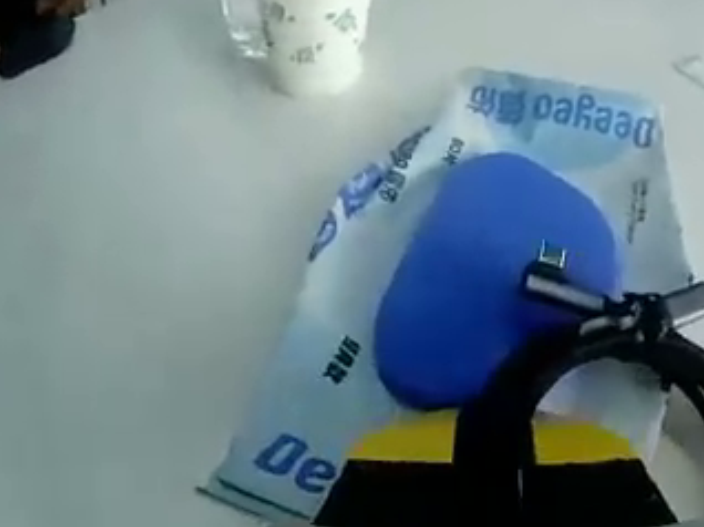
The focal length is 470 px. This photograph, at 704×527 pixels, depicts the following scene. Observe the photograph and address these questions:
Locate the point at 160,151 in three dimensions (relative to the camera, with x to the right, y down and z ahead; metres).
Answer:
(-0.106, -0.055, 0.232)

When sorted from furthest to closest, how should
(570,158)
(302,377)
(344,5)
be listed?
(344,5)
(570,158)
(302,377)

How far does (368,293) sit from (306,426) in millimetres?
51

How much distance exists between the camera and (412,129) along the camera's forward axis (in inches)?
8.74

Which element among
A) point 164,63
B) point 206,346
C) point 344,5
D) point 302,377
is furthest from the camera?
point 164,63

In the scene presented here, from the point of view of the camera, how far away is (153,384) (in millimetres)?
150

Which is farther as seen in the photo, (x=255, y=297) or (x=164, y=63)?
(x=164, y=63)

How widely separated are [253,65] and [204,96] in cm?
4.2

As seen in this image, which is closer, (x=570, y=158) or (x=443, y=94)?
(x=570, y=158)

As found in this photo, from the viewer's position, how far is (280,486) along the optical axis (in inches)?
4.23

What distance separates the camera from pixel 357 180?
18.4 cm

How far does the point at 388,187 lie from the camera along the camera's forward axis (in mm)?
184

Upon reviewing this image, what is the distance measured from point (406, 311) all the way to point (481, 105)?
116 mm

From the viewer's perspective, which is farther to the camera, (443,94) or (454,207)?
(443,94)

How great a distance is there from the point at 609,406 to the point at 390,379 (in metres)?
0.064

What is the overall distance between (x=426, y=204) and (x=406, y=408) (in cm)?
8.1

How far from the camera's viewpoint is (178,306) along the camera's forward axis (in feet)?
0.555

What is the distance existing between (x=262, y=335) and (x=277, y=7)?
0.511ft

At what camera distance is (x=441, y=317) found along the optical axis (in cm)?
13.9

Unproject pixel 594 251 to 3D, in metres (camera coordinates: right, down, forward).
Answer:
(0.081, -0.003, 0.143)

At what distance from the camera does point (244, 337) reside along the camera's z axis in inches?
6.22

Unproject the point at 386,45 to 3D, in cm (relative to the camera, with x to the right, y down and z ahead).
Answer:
(1.7, -14.2, 28.6)

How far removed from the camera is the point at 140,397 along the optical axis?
146 millimetres
